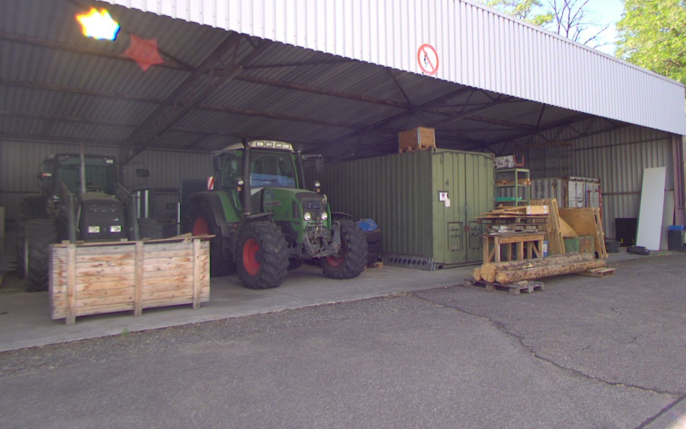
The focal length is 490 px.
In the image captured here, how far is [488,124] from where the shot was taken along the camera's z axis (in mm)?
20517

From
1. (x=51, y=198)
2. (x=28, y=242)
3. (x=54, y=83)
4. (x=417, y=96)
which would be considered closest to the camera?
(x=28, y=242)

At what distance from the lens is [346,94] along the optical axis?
50.0 feet

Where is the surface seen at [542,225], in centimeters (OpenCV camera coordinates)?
(485, 25, 1175)

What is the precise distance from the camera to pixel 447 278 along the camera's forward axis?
33.1ft

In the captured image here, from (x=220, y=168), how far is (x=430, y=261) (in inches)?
211

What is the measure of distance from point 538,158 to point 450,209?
10473mm

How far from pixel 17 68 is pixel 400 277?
34.0 feet

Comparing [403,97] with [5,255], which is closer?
[5,255]

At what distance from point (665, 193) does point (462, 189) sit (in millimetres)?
9498

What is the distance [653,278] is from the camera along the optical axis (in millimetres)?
9764

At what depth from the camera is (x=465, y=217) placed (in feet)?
40.9

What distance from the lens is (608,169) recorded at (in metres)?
18.9

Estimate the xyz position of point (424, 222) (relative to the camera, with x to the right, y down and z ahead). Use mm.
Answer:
(2032, 188, 12110)

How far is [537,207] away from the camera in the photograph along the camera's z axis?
1152 centimetres

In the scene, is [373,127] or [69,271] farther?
[373,127]

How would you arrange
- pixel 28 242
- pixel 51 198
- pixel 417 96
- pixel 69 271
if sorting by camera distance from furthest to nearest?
pixel 417 96 > pixel 51 198 > pixel 28 242 > pixel 69 271

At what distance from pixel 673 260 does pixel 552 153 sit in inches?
286

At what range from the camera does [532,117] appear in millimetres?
19976

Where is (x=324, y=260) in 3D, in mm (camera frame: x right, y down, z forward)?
(-391, 950, 10703)

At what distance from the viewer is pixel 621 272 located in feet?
35.3

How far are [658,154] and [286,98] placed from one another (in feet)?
44.2

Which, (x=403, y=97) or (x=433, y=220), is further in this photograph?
(x=403, y=97)
